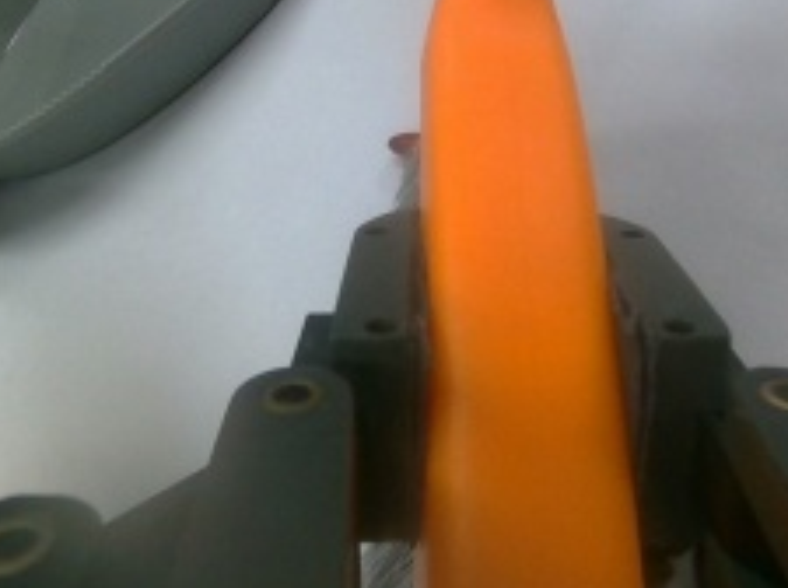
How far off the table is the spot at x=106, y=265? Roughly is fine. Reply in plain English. It's 0 inches up.
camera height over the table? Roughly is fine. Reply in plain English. The camera is at 5 inches.
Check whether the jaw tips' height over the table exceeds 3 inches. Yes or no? no
